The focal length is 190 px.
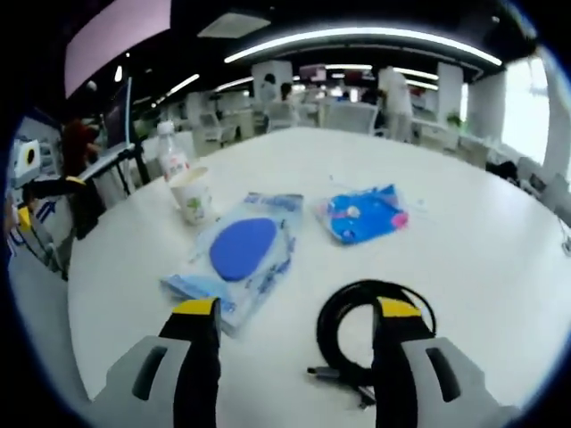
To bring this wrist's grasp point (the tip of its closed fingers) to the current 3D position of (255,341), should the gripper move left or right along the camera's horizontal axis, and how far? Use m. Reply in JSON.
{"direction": "left", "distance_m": 0.046}

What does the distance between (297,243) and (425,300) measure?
173mm

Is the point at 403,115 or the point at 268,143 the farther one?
the point at 403,115

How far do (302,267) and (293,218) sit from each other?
84mm

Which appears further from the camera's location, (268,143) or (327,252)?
(268,143)

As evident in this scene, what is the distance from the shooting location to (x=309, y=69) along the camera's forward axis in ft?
8.67

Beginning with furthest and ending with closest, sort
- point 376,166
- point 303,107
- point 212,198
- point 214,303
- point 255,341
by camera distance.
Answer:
point 303,107 → point 376,166 → point 212,198 → point 255,341 → point 214,303

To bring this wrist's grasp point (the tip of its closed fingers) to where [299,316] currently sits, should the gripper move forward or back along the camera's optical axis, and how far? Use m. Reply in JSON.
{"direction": "forward", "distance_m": 0.034}

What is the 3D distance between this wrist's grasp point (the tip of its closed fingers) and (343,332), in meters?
0.06

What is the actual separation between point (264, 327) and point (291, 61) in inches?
247.38

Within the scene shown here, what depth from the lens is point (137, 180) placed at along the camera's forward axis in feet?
4.87

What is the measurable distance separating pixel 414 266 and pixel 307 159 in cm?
40.6

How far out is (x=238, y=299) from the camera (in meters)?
0.17

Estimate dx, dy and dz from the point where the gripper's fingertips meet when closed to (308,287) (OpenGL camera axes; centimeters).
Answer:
(0.3, -1.8, -6.2)

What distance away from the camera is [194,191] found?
25.0 centimetres

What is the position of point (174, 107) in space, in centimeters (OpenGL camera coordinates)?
(-345.5, 316.5, -393.2)

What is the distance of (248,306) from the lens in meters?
0.16

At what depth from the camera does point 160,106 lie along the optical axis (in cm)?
360.4

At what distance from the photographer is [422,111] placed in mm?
3679

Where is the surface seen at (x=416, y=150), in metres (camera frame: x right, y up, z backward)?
(0.496, 0.275, -0.624)

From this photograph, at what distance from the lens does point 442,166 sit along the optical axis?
488 millimetres

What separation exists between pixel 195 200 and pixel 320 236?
192mm

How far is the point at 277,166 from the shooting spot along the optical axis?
1.583ft

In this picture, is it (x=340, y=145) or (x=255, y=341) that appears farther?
(x=340, y=145)

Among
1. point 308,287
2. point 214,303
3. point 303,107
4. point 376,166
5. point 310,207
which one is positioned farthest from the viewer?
point 303,107

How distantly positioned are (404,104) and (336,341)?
8.489ft

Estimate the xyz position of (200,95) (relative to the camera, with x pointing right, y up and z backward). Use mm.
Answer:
(-2811, 3625, -4257)
